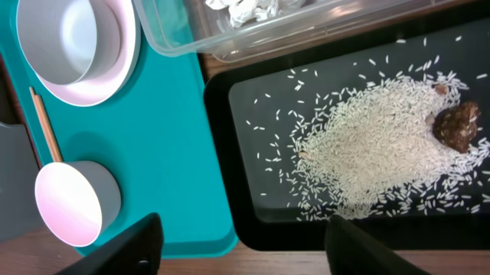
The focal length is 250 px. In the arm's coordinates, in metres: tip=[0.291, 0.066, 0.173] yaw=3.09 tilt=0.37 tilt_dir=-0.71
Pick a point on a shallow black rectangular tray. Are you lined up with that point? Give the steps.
Shallow black rectangular tray: at (455, 231)
Going straight down, the gripper lands at: (293, 137)
Gap right in the image ≈ 0.145 m
Gap up in the image ≈ -0.070 m
Image right, in the arm's axes = (cos(yaw), sin(yaw)) = (cos(3.09), sin(3.09)) = (-0.999, 0.052)
Image up, in the arm's axes = (-sin(yaw), cos(yaw)) = (-0.052, -0.999)
Move = gap right * image right + gap up * image up = 0.145 * (-0.999, 0.052) + (-0.070) * (-0.052, -0.999) = (-0.141, 0.077) m
New position = tip + move = (0.291, 0.066) + (-0.141, 0.077) = (0.150, 0.143) m
Distance to move = sqrt((-0.141)^2 + 0.077^2) = 0.161 m
Lined up (within 0.02 m)? 0.161 >= 0.02, so no
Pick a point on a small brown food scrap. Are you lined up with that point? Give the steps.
Small brown food scrap: at (455, 127)
Going straight down, the gripper lands at: (293, 137)
Gap right in the image ≈ 0.128 m
Gap up in the image ≈ 0.023 m
Image right, in the arm's axes = (cos(yaw), sin(yaw)) = (cos(3.09), sin(3.09)) = (-0.999, 0.052)
Image up, in the arm's axes = (-sin(yaw), cos(yaw)) = (-0.052, -0.999)
Move = gap right * image right + gap up * image up = 0.128 * (-0.999, 0.052) + 0.023 * (-0.052, -0.999) = (-0.129, -0.016) m
New position = tip + move = (0.291, 0.066) + (-0.129, -0.016) = (0.162, 0.050) m
Distance to move = sqrt((-0.129)^2 + (-0.016)^2) = 0.130 m
Lined up (within 0.02 m)? 0.130 >= 0.02, so no
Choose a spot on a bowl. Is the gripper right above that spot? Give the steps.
Bowl: at (69, 34)
Going straight down, the gripper lands at: (293, 137)
Gap right in the image ≈ -0.295 m
Gap up in the image ≈ 0.117 m
Image right, in the arm's axes = (cos(yaw), sin(yaw)) = (cos(3.09), sin(3.09)) = (-0.999, 0.052)
Image up, in the arm's axes = (-sin(yaw), cos(yaw)) = (-0.052, -0.999)
Move = gap right * image right + gap up * image up = -0.295 * (-0.999, 0.052) + 0.117 * (-0.052, -0.999) = (0.289, -0.132) m
New position = tip + move = (0.291, 0.066) + (0.289, -0.132) = (0.580, -0.066) m
Distance to move = sqrt(0.289^2 + (-0.132)^2) = 0.318 m
Lined up (within 0.02 m)? 0.318 >= 0.02, so no
